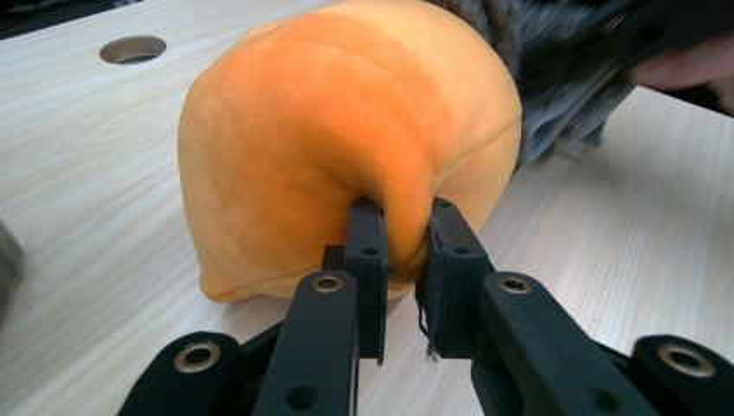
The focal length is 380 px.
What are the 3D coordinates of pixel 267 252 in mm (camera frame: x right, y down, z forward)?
(-30, 13, 115)

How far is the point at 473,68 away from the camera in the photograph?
11.1 centimetres

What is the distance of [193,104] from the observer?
3.82 inches

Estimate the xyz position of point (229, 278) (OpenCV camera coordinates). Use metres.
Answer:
(-0.049, 0.025, 0.135)

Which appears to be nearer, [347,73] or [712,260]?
[347,73]

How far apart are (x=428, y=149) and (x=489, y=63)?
0.050 metres

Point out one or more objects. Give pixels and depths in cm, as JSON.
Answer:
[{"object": "orange plush", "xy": [347, 146], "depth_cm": 8.5}]

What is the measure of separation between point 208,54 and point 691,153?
0.370 meters

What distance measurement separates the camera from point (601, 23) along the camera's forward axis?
0.491ft

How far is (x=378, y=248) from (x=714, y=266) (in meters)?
0.218

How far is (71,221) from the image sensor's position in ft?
0.617

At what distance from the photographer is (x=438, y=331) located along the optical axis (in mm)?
80

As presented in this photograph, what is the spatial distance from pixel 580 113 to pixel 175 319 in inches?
8.39

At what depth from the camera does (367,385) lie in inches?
5.79

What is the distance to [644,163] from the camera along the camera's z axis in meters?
0.249

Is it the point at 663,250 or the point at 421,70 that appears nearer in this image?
the point at 421,70

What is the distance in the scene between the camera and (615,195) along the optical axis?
0.747 feet

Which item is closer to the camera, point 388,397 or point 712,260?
point 388,397
